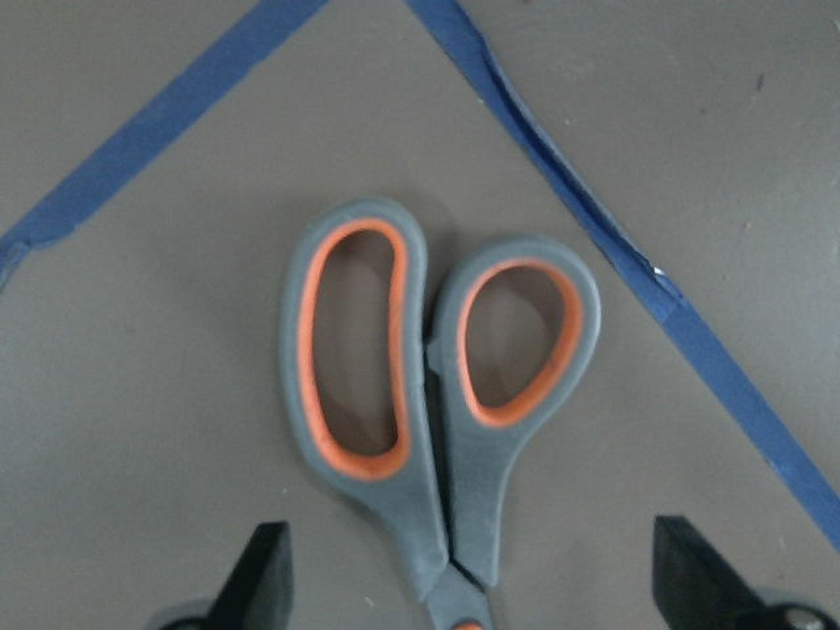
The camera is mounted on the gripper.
| gripper line to the handle at column 395, row 482, vertical (wrist cam) | up 1.7 centimetres |
| lateral correction for the handle at column 395, row 482 | left |
